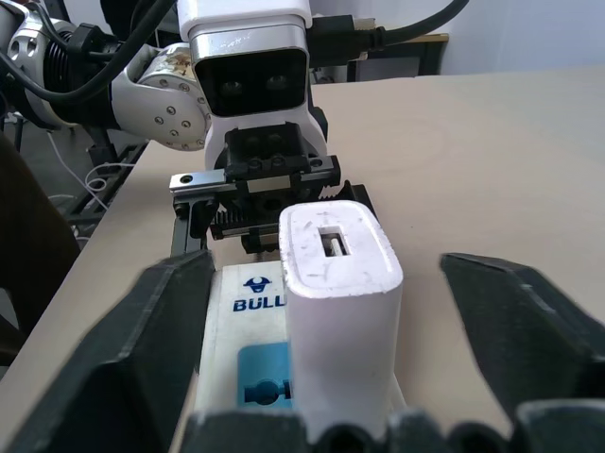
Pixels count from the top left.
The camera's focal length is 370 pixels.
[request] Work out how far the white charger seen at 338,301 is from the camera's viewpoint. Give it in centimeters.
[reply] It's roughly 7.5 centimeters from the lens.
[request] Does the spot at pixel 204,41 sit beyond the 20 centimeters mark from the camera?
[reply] No
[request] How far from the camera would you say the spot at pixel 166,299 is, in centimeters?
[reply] The depth is 7.0 centimeters.
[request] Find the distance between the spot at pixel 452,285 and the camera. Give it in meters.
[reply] The depth is 0.101 meters.
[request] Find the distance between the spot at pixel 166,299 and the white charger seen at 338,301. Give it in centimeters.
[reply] About 3.3 centimeters, straight-line.
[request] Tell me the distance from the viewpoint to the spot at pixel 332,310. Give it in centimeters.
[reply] Its depth is about 7.6 centimeters.
